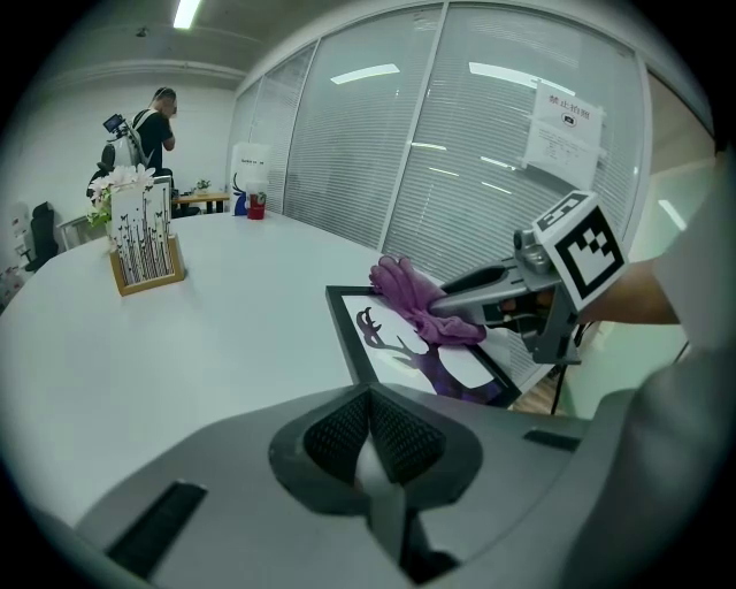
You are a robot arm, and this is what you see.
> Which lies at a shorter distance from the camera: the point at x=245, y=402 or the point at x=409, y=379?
the point at x=245, y=402
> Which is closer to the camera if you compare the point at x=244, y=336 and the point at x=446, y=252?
the point at x=244, y=336
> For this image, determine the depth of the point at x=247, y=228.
0.428 meters
